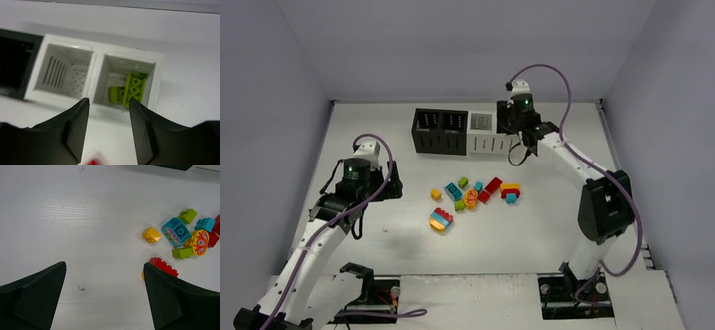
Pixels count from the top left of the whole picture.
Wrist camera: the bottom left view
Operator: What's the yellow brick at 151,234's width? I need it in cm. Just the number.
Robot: 3.9
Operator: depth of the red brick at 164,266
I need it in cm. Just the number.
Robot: 29.8
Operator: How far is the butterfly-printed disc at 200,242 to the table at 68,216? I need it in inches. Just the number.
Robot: 12.2
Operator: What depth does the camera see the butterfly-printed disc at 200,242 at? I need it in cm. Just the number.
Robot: 31.2
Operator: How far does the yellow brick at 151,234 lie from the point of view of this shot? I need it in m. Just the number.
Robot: 0.294
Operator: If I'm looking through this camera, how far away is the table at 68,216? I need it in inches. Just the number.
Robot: 11.7
